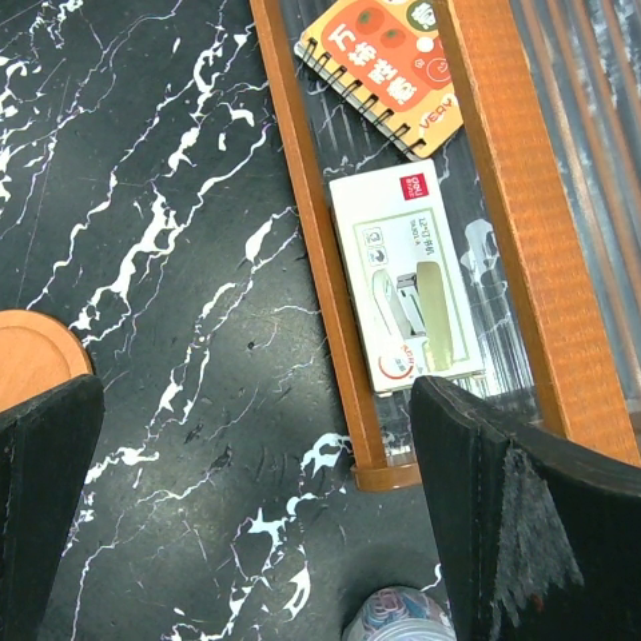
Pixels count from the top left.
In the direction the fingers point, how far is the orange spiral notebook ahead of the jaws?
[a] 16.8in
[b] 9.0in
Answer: [b]
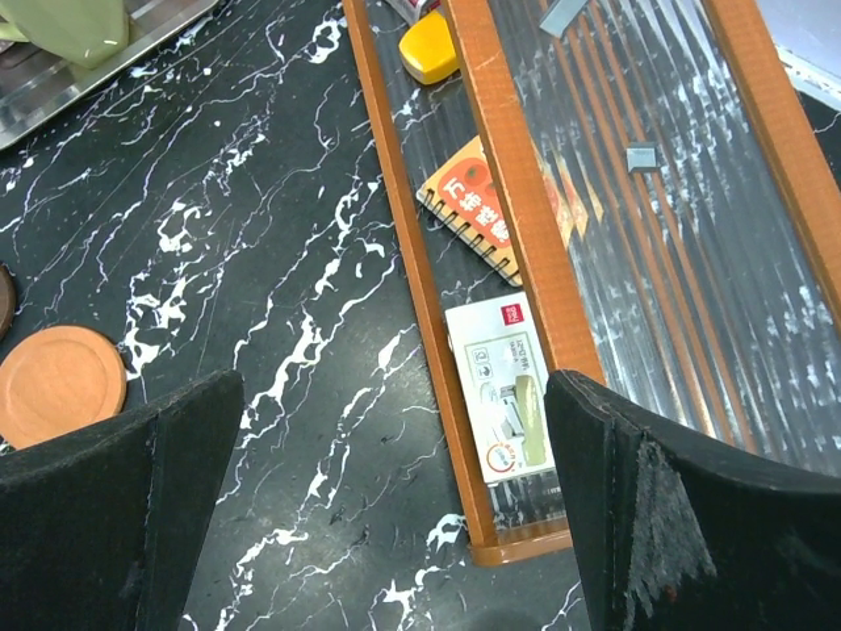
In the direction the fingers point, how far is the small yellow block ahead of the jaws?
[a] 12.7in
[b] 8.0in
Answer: [a]
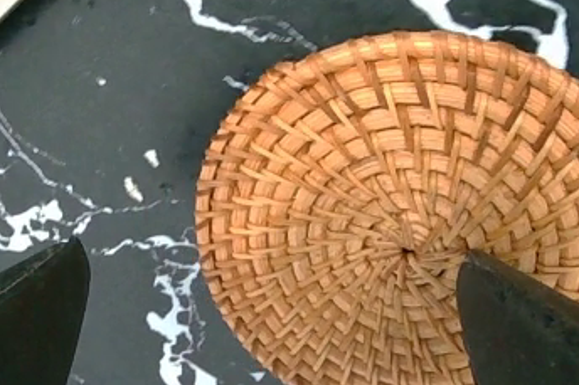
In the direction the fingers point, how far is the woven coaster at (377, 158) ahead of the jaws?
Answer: 0.3in.
